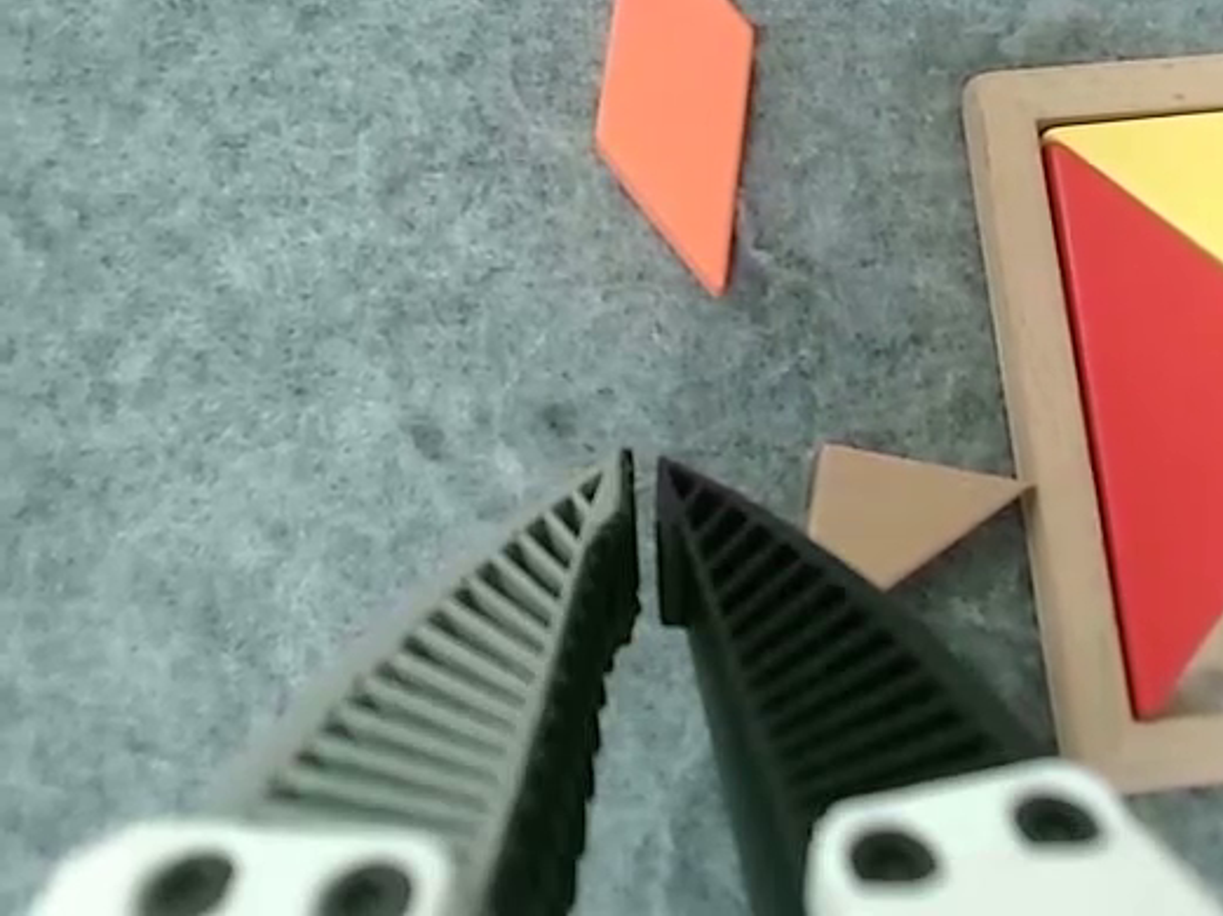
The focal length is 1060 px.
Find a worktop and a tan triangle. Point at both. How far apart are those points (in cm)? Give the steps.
Worktop: at (285, 259), depth ≈ 17.8 cm
Tan triangle: at (897, 506), depth ≈ 16.8 cm
Gap across the image ≈ 10.8 cm
Depth gap = 17.8 - 16.8 = 1.0 cm
Distance = √(gap across the image² + depth gap²) = √(10.8² + 1.0²) = 10.8 cm
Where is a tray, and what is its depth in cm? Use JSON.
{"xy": [1010, 379], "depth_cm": 17.8}
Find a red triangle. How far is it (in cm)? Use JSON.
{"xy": [1186, 426], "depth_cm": 17.4}
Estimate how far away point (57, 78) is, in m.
0.183
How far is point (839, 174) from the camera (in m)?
0.187
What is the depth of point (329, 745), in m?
0.086
